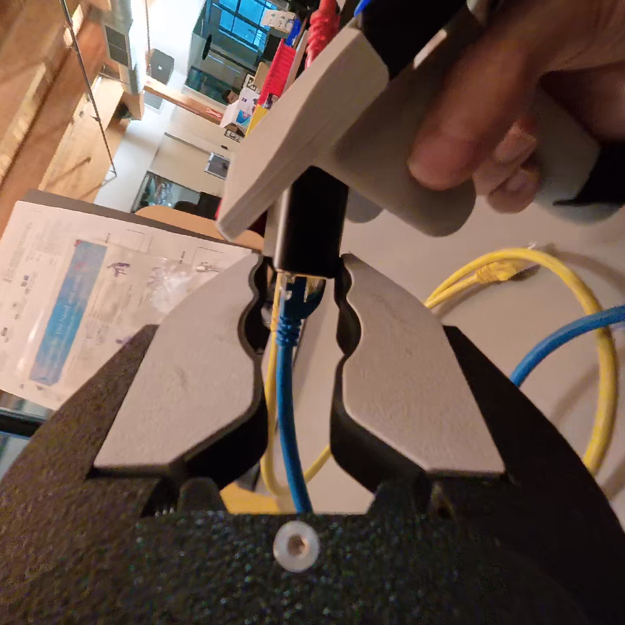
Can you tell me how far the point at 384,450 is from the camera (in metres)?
0.068

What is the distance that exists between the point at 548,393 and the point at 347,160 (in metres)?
0.169

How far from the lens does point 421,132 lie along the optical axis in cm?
9.5

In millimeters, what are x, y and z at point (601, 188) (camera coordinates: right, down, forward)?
(104, -46, 135)

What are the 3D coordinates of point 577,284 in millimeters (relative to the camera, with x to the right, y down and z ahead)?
(127, -15, 182)

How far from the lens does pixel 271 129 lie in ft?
0.286

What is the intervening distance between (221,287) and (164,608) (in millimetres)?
74

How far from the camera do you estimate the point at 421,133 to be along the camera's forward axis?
9.5cm

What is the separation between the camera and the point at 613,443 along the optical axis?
0.163 metres

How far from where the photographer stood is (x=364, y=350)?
8.7 centimetres

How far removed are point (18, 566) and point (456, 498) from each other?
0.207ft

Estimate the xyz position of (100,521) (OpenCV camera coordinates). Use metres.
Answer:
(-0.031, 0.030, 0.056)

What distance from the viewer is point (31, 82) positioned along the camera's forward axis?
3.669 m

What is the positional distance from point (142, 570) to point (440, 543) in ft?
0.126

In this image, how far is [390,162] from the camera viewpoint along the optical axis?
0.314 ft

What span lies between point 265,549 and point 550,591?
35 mm

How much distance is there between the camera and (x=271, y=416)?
1.431 ft

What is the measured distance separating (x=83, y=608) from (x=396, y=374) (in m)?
0.061
